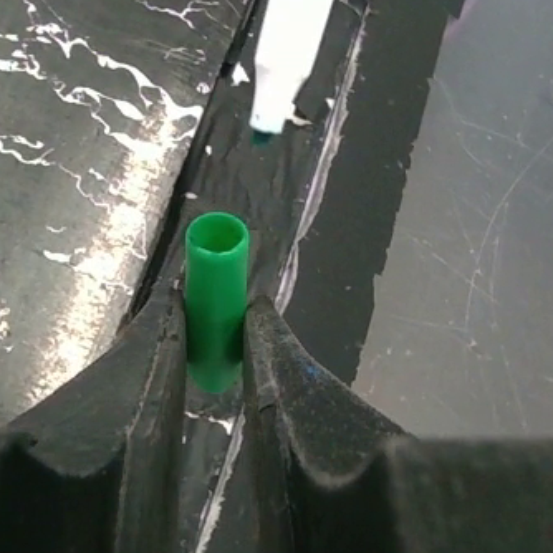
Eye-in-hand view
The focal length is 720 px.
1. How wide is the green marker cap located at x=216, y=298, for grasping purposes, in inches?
Best guess: 0.5 inches.
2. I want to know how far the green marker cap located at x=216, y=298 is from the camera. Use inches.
5.0 inches.
